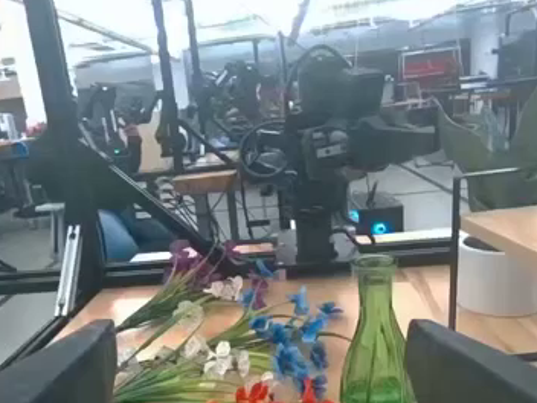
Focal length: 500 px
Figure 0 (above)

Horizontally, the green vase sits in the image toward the right.
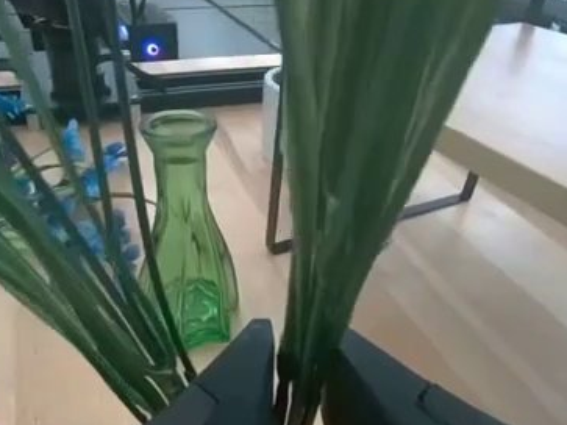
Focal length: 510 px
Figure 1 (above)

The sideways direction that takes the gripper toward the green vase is left.
